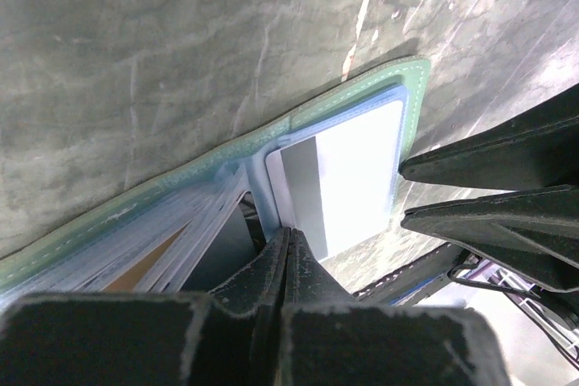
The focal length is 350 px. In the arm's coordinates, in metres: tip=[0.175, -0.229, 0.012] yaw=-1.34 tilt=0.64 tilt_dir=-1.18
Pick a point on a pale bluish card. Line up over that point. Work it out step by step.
Pale bluish card: pixel (352, 178)
Where the gripper would land: (282, 225)
Error right in the image: about 0.033 m
Error up in the image: about 0.017 m
Image right, in the arm's axes = (cos(yaw), sin(yaw)) = (cos(-1.34), sin(-1.34)) = (0.229, -0.973)
Image up, in the arm's axes = (-sin(yaw), cos(yaw)) = (0.973, 0.229)
Move = error right * image right + error up * image up = 0.033 * (0.229, -0.973) + 0.017 * (0.973, 0.229) = (0.024, -0.028) m
New position = tip + move = (0.175, -0.229) + (0.024, -0.028) = (0.199, -0.257) m
Distance to move = sqrt(0.024^2 + (-0.028)^2) = 0.037 m
Lined up before moving (within 0.02 m)? 0.037 >= 0.02, so no
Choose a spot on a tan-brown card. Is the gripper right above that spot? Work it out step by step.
Tan-brown card: pixel (138, 266)
Where the gripper would land: (282, 225)
Error right in the image: about -0.055 m
Error up in the image: about 0.038 m, after correcting for the viewing angle (in raw pixels, the point is below the landing spot)
Image right, in the arm's axes = (cos(yaw), sin(yaw)) = (cos(-1.34), sin(-1.34)) = (0.229, -0.973)
Image up, in the arm's axes = (-sin(yaw), cos(yaw)) = (0.973, 0.229)
Move = error right * image right + error up * image up = -0.055 * (0.229, -0.973) + 0.038 * (0.973, 0.229) = (0.024, 0.062) m
New position = tip + move = (0.175, -0.229) + (0.024, 0.062) = (0.199, -0.167) m
Distance to move = sqrt(0.024^2 + 0.062^2) = 0.066 m
Lined up (within 0.02 m)? 0.066 >= 0.02, so no
